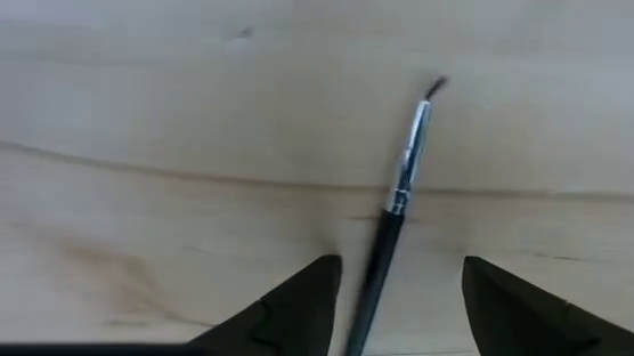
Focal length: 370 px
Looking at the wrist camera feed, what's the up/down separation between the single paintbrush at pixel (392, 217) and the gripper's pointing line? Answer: up 17 millimetres
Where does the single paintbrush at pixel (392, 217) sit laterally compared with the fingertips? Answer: left 3 millimetres
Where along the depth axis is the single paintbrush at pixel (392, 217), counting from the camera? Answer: 102 millimetres
